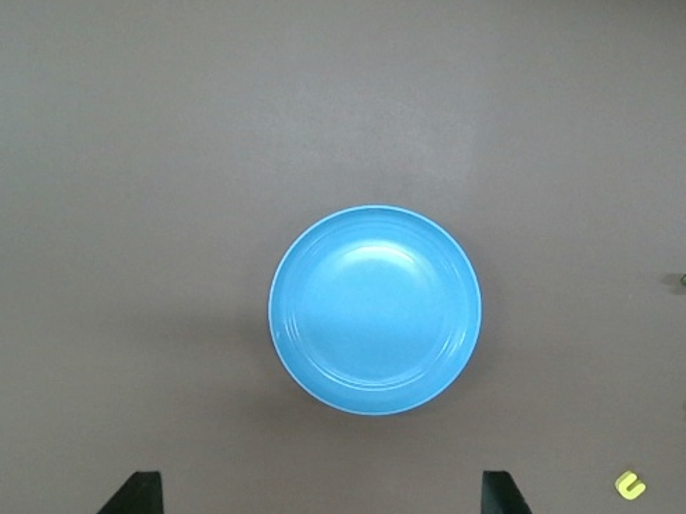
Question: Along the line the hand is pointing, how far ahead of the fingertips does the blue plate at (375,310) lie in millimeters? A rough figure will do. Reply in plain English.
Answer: About 357 millimeters.

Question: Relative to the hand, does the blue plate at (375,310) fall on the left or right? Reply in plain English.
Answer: For the blue plate at (375,310), it's right.

